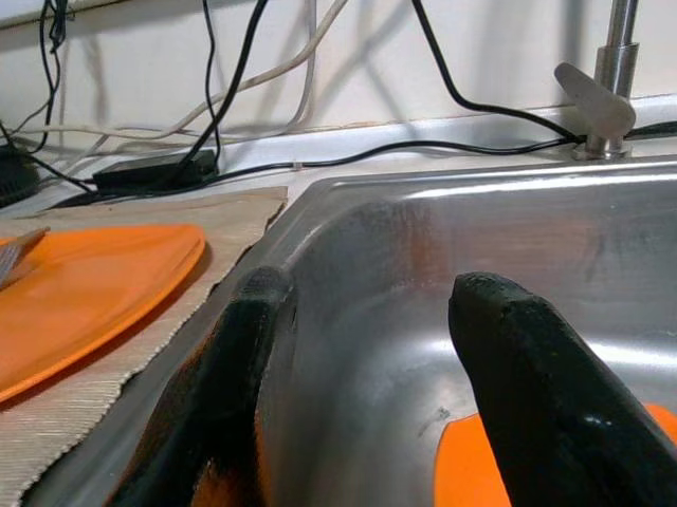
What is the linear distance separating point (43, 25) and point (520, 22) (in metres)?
0.53

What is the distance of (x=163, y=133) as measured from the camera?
1.636 ft

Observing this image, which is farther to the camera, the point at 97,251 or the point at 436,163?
the point at 436,163

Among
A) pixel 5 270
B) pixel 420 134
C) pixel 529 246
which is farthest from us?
pixel 420 134

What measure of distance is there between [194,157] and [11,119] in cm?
29.8

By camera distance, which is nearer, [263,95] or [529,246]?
[529,246]

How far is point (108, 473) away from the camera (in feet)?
0.47

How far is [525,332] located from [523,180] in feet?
1.07

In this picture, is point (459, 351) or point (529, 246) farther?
point (529, 246)

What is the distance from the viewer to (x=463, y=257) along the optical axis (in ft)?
1.27

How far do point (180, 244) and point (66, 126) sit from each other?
37.3cm

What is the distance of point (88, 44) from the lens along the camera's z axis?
0.50m

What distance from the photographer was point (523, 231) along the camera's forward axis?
371 millimetres

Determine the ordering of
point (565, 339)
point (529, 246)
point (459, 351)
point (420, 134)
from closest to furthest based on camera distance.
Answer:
1. point (565, 339)
2. point (459, 351)
3. point (529, 246)
4. point (420, 134)

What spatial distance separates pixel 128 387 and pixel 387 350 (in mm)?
256

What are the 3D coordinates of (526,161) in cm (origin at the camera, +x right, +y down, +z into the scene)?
(17.8, -8.3, 40.2)

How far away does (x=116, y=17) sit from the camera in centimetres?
47.7

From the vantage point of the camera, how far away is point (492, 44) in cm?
40.7

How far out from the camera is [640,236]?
350 millimetres

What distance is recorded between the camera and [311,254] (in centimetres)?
31.7

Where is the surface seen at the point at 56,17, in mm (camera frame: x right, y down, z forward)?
(-284, -232, 425)

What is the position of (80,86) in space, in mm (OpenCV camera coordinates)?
(-320, -201, 522)

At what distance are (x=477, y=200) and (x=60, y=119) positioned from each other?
534mm
